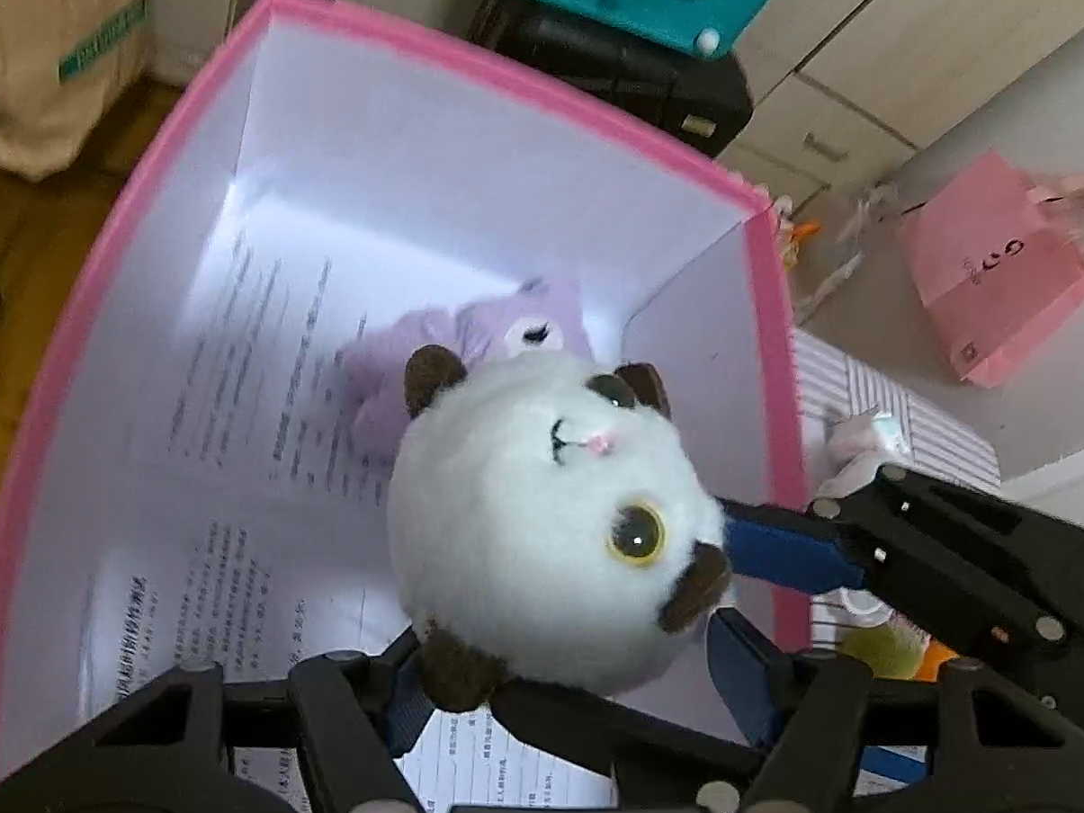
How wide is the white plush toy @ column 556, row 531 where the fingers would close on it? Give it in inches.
2.4
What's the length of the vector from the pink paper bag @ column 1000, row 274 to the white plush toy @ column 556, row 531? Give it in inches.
40.0
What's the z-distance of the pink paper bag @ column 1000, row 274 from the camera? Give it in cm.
83.6
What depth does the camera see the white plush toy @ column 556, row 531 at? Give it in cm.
10.8
